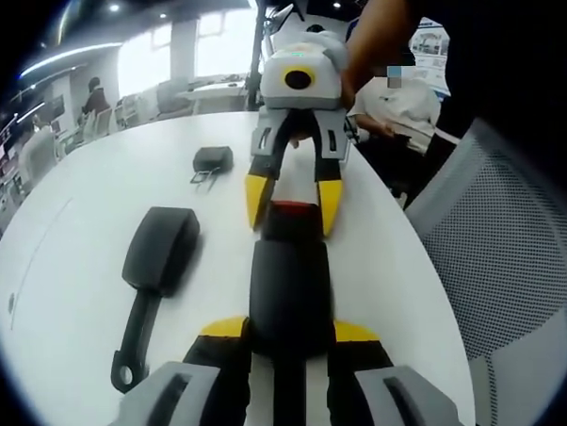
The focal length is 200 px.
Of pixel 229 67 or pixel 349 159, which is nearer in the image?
pixel 349 159

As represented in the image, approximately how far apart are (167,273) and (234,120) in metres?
0.480

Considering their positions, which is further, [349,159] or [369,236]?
[349,159]

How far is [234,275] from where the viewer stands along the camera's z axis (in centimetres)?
14.5

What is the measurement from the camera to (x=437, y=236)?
0.635 ft

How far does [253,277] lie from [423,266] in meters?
0.167

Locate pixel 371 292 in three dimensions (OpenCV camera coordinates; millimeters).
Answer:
(71, 63, 140)

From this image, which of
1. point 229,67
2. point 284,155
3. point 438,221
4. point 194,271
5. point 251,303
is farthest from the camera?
point 229,67

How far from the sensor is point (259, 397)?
7.7 cm

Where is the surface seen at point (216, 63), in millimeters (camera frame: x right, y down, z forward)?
(-1440, -3274, 3275)

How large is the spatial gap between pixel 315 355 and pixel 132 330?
12.3 cm

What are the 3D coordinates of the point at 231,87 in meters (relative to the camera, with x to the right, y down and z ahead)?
(-0.524, -1.288, 1.698)

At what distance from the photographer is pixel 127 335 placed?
3.41 inches

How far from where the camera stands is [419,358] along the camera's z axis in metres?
0.093

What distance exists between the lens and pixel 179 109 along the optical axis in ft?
8.047

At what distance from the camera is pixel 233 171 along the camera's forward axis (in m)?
0.268

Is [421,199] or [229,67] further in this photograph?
[229,67]

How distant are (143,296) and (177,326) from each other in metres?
0.035

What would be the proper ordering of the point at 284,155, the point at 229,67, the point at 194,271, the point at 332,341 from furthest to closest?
the point at 229,67 → the point at 284,155 → the point at 194,271 → the point at 332,341

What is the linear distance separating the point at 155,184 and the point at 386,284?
0.300m

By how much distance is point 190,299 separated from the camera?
0.125 meters

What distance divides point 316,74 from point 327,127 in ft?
0.183

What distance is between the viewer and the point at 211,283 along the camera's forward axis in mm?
138
